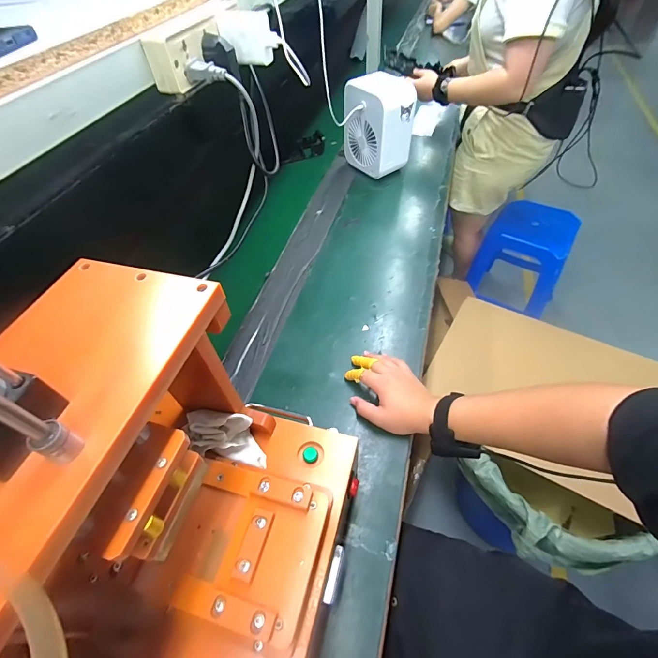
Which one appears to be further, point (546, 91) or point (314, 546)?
point (546, 91)

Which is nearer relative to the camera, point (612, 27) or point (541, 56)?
point (541, 56)

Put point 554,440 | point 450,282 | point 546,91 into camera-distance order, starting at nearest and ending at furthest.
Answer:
point 554,440 < point 546,91 < point 450,282

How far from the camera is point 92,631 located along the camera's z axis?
30.1 cm

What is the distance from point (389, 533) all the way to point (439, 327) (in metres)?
0.936

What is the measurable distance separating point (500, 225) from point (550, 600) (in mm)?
1417

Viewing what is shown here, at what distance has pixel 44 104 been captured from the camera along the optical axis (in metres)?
0.282

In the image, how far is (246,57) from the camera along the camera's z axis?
0.440 meters

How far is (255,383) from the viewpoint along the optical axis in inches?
23.46

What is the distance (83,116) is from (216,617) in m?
0.439

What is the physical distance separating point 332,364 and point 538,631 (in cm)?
42.2

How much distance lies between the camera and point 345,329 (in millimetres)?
673

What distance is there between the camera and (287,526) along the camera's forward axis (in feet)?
1.077

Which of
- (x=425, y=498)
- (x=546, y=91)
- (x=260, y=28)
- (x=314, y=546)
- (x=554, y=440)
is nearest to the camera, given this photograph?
(x=314, y=546)

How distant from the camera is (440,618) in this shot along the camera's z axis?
43.9 centimetres

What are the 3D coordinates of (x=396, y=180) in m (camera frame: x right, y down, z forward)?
(0.190, -0.418, 1.004)

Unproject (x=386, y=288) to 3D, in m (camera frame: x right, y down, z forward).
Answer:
(0.118, -0.084, 0.732)

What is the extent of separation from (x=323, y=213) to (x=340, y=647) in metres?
0.838

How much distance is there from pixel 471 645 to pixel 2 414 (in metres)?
0.518

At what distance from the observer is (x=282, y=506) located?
335 millimetres

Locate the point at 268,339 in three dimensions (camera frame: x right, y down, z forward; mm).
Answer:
(-112, 20, 661)

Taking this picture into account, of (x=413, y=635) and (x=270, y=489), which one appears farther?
(x=413, y=635)

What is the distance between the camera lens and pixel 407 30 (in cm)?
200.7
